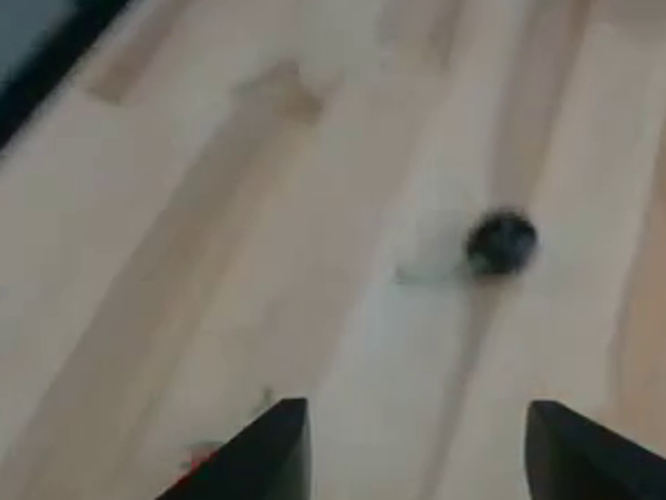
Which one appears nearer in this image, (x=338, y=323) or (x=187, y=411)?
(x=187, y=411)

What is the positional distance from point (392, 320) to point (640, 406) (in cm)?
9.0

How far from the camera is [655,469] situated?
0.08 meters

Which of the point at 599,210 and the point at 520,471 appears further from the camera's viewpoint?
the point at 599,210

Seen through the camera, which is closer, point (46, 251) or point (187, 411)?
point (187, 411)

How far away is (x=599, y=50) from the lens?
0.35 meters

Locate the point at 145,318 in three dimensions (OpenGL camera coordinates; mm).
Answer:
(-62, -23, -246)

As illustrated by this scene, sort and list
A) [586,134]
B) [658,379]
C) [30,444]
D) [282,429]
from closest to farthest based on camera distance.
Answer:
1. [282,429]
2. [30,444]
3. [658,379]
4. [586,134]

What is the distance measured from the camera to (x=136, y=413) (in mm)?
227

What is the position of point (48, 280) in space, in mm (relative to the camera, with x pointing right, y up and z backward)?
(-96, -11, -251)

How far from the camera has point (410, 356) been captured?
24.7cm

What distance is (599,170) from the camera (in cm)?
30.4

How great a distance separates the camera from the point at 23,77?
0.30m

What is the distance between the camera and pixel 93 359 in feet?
0.78

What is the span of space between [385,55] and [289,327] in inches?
5.62

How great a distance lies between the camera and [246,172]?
285mm

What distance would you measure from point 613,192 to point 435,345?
0.11 m

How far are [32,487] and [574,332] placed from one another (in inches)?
7.28

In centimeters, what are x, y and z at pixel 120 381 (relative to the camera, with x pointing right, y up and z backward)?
(-6.7, -4.2, -23.3)

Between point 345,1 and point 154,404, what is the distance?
0.689 feet

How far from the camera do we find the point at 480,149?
303 millimetres

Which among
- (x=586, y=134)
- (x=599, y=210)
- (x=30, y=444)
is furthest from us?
(x=586, y=134)

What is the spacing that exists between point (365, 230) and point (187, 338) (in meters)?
0.08
